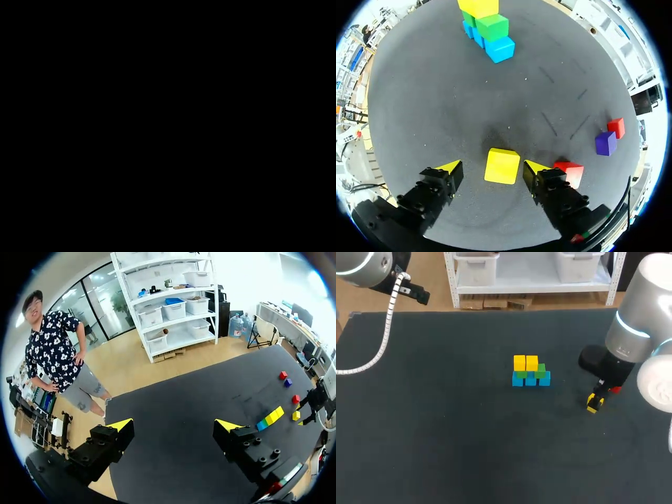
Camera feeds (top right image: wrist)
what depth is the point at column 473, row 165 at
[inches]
4.9 in.
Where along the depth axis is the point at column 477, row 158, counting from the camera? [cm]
12.6 cm.
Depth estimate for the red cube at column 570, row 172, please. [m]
0.091 m.
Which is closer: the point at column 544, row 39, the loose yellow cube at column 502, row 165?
The loose yellow cube at column 502, row 165.
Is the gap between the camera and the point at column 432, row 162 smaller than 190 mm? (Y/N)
Y.
